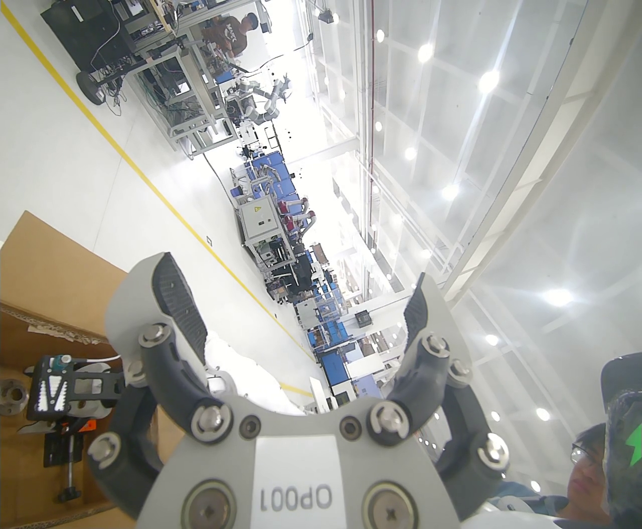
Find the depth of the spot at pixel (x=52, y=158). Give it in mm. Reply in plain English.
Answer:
The camera sees the spot at pixel (x=52, y=158) at a depth of 1199 mm.
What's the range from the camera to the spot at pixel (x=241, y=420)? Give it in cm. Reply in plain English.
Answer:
The spot at pixel (x=241, y=420) sits 6.6 cm from the camera.
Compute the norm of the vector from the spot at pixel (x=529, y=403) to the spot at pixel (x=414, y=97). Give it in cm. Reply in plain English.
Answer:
Going straight from the spot at pixel (x=529, y=403) to the spot at pixel (x=414, y=97) covers 687.3 cm.
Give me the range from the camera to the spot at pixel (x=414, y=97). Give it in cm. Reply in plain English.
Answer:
Measured from the camera, the spot at pixel (x=414, y=97) is 512.3 cm away.
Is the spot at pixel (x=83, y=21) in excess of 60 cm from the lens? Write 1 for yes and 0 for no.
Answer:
1
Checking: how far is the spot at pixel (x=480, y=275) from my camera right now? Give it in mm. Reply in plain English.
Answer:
Looking through the camera, the spot at pixel (x=480, y=275) is about 5015 mm away.
